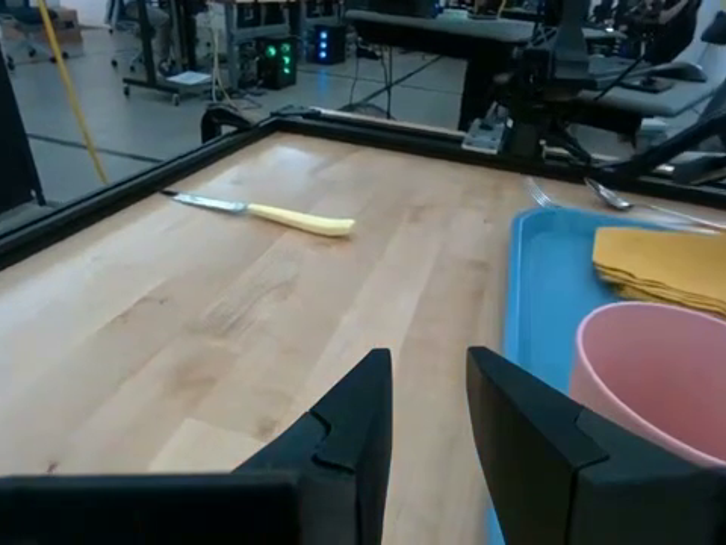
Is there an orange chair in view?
no
The cup at x=691, y=377 closer than 20 inches to the lens?
yes
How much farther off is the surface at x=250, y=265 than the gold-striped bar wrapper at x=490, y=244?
I can't tell, because I don't see any gold-striped bar wrapper.
